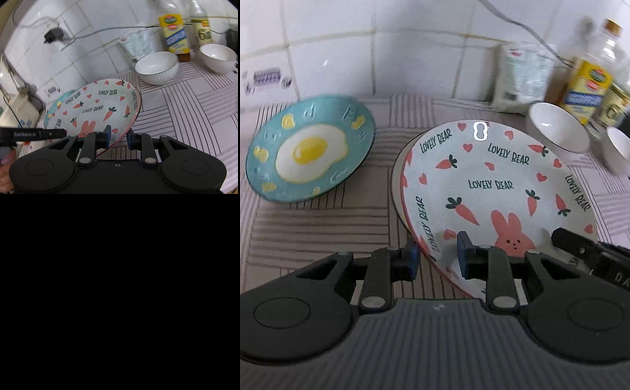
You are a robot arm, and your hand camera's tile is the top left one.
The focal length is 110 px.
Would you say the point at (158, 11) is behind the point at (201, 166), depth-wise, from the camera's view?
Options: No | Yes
Yes
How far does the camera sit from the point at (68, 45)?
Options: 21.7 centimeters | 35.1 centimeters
35.1 centimeters
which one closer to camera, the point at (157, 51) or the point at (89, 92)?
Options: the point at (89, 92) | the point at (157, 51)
the point at (89, 92)
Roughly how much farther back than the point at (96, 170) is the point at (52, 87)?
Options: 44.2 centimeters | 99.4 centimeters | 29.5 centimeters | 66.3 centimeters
44.2 centimeters
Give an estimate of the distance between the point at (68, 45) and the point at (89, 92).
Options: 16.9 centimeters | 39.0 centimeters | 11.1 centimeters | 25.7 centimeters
25.7 centimeters
